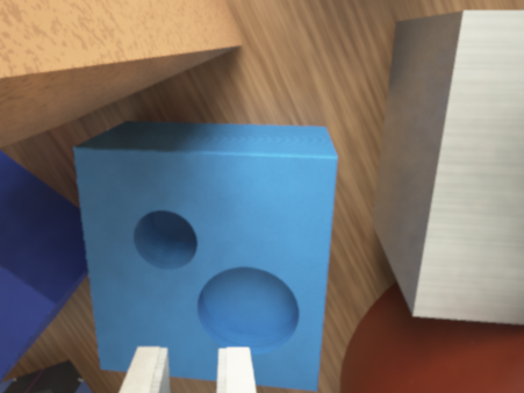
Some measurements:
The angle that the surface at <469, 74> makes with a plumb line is 90 degrees.
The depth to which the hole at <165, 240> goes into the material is 2.3 centimeters.
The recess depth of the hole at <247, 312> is 1.1 centimeters.
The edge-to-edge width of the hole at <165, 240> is 2.5 centimeters.
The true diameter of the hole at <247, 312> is 4.0 centimeters.
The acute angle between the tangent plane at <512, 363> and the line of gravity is 1 degree.
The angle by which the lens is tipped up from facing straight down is 21 degrees.
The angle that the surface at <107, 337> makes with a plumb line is 90 degrees.
